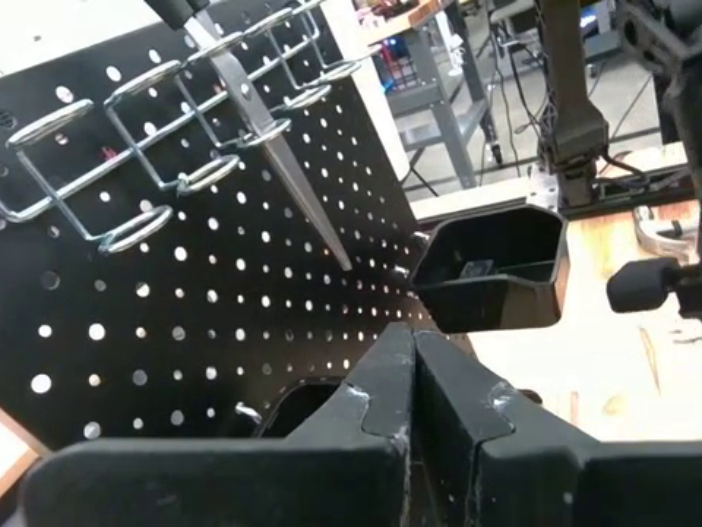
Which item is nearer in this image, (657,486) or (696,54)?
(657,486)

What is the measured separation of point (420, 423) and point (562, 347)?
1.671ft

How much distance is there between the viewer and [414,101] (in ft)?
7.867

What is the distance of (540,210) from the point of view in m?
0.393

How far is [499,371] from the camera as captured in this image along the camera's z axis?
553 millimetres

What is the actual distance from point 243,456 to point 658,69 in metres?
0.353

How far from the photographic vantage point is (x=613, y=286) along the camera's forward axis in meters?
0.349

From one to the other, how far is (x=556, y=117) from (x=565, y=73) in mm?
57

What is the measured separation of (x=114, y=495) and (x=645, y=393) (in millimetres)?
526

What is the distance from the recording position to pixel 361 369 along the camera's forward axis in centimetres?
8.0

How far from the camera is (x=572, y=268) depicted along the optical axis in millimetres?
640

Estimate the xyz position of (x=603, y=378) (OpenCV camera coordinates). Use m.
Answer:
(0.264, 0.120, 0.480)

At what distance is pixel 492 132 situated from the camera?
10.290 ft

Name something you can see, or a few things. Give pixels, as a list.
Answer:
- peg board [120, 294]

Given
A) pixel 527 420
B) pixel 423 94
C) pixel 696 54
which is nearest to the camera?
pixel 527 420

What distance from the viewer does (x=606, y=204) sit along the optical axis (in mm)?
677

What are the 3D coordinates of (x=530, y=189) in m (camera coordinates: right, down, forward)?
(0.322, -0.132, 0.836)

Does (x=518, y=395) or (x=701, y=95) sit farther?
(x=701, y=95)
